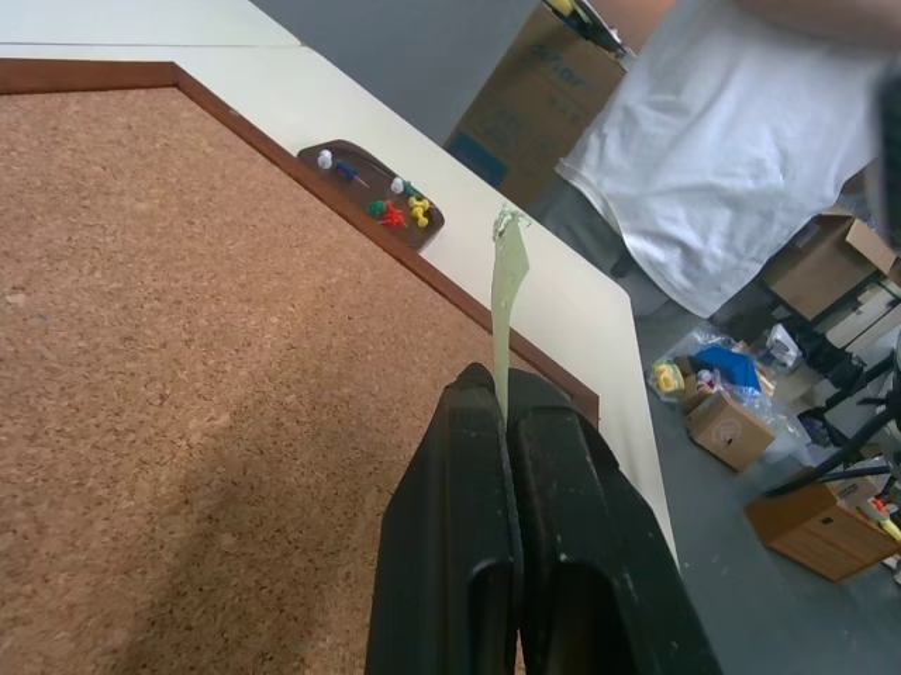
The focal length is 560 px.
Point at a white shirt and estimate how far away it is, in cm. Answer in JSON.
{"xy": [732, 141], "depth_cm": 65.8}
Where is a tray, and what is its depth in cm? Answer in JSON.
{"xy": [369, 190], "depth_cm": 33.6}
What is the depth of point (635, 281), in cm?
77.8
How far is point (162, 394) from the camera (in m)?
0.152
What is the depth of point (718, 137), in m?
0.660
